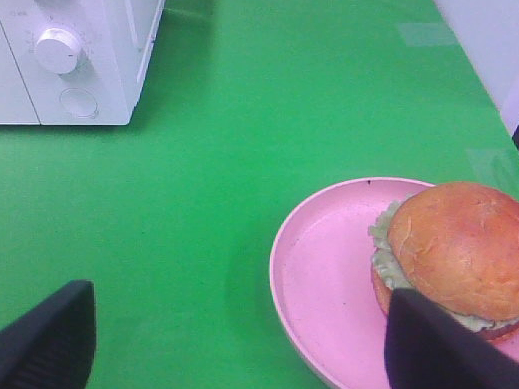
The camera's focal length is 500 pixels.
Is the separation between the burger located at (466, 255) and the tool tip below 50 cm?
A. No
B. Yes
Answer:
B.
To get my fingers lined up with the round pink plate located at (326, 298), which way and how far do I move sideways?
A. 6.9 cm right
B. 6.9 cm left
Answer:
A.
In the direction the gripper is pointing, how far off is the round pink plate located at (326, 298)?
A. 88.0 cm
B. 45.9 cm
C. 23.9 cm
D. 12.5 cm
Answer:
C.
